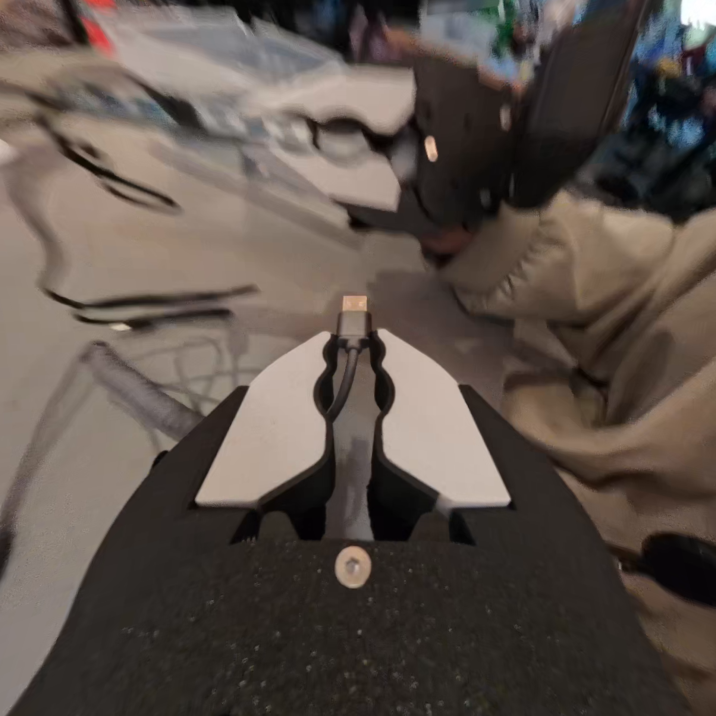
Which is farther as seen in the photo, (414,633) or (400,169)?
(400,169)

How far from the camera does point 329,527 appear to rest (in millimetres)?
176

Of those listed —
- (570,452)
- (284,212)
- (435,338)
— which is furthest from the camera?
(284,212)

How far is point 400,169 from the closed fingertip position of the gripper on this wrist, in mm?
122

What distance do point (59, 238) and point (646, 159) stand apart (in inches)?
180.41

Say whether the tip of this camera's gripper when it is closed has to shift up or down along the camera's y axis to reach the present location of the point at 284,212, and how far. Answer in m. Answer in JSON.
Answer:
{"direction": "up", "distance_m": 0.159}

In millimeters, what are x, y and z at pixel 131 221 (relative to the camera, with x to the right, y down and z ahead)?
(-215, -129, 285)

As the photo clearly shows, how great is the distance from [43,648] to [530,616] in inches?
7.78

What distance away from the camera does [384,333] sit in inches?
4.78

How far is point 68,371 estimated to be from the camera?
194 millimetres

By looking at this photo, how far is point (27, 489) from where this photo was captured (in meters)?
0.156

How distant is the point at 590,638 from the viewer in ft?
0.137

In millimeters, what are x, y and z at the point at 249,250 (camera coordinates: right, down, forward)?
(-107, -106, 297)

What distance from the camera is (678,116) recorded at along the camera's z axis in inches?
109.06

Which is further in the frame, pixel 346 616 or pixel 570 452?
pixel 570 452

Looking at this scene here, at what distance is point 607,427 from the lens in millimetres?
279

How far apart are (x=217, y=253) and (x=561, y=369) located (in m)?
0.367

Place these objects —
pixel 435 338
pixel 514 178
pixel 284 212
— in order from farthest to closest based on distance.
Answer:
1. pixel 284 212
2. pixel 435 338
3. pixel 514 178

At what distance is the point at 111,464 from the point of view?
170mm

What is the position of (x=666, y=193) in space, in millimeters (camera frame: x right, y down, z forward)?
(2721, -1452, 2649)

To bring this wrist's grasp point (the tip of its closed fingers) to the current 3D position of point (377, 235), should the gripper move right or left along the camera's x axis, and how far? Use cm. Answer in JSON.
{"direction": "right", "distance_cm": 2.5}

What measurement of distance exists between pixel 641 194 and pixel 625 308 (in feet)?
12.079

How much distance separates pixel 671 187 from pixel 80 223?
13.406 feet

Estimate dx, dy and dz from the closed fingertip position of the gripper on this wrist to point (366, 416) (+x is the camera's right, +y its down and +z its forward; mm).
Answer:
(8, 53, 78)

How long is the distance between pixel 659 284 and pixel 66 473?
43.9 centimetres

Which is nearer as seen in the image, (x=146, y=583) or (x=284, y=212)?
(x=146, y=583)

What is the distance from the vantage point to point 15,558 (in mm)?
140
